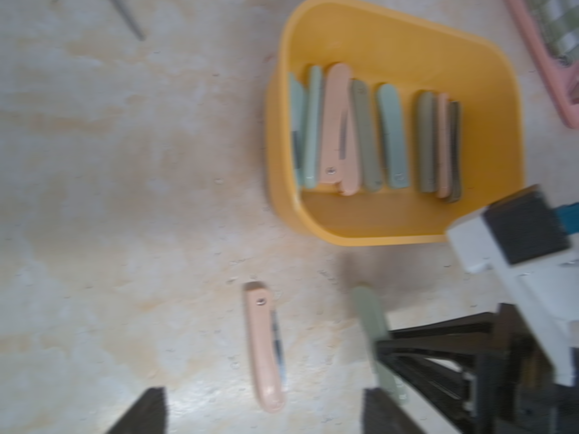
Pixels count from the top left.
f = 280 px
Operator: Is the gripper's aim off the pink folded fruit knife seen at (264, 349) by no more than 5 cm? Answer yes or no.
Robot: no
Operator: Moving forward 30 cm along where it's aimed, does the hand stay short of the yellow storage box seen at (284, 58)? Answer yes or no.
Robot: no
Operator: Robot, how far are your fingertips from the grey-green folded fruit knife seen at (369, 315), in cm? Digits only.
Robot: 17.5
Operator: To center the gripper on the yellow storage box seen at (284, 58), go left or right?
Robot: right
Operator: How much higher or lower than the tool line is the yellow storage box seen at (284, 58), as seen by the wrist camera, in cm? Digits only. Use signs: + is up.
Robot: 9.9
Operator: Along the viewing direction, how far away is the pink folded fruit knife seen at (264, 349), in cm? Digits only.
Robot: 23.1
